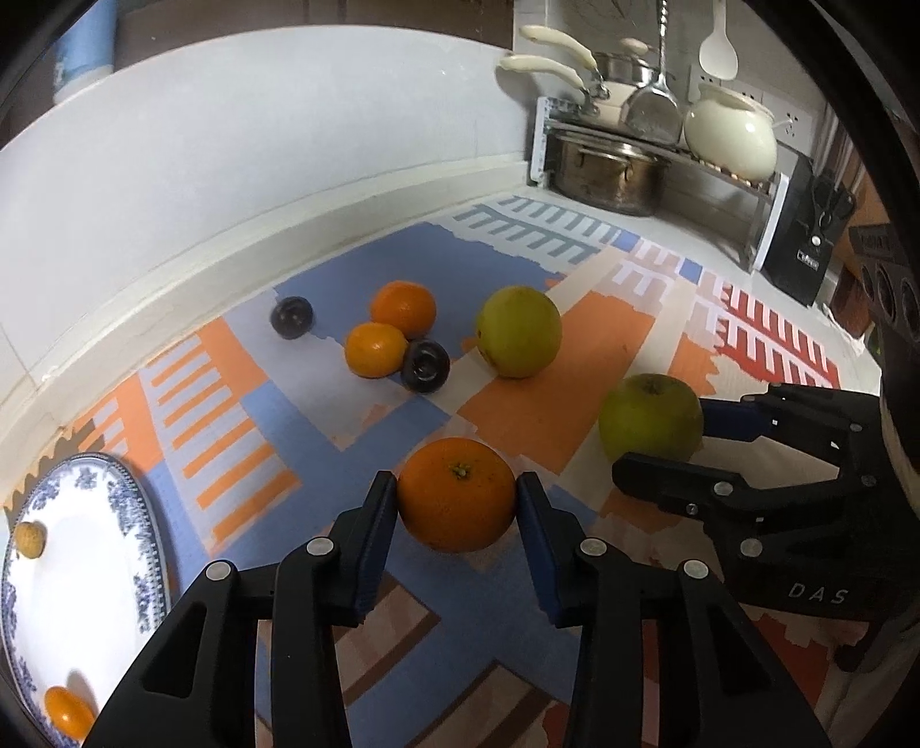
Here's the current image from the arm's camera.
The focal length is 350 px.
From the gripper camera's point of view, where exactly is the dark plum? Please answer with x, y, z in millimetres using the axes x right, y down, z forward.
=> (-15, -13, 179)
